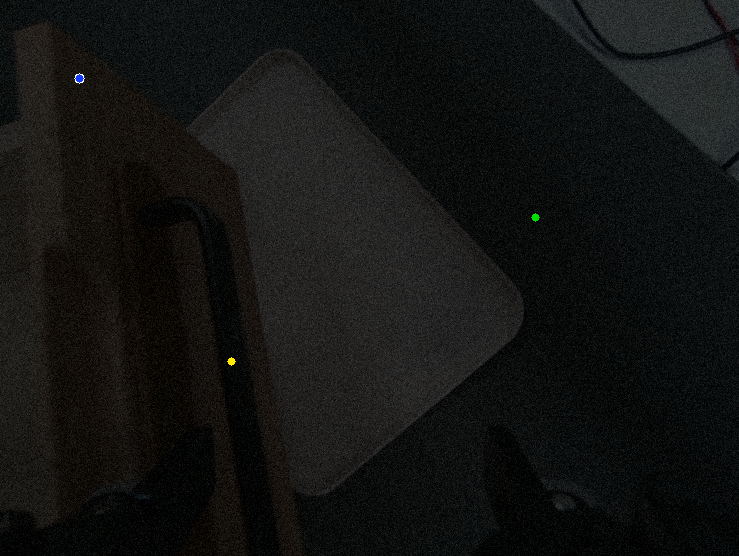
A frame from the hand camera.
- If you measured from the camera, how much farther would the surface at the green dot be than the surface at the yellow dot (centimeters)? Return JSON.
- {"estimate_cm": 24.0}
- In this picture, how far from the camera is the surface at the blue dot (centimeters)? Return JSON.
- {"estimate_cm": 17.5}
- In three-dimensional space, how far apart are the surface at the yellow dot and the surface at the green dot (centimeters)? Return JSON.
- {"estimate_cm": 32.1}
